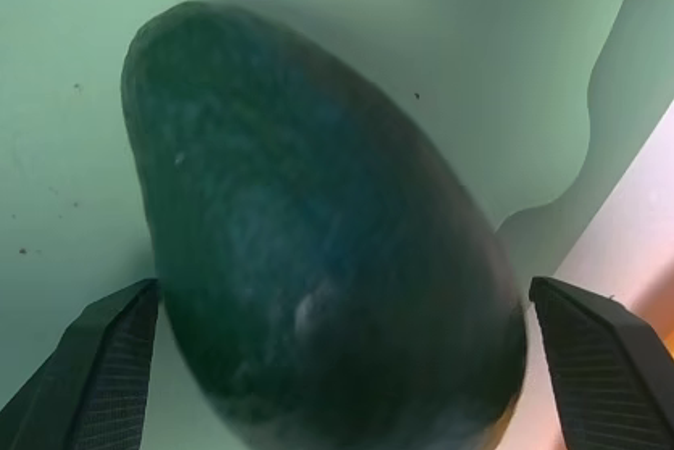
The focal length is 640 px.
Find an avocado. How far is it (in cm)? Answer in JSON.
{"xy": [341, 295], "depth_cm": 9.8}
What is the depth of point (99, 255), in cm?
13.9
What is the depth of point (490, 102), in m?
0.162
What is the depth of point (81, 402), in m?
0.088
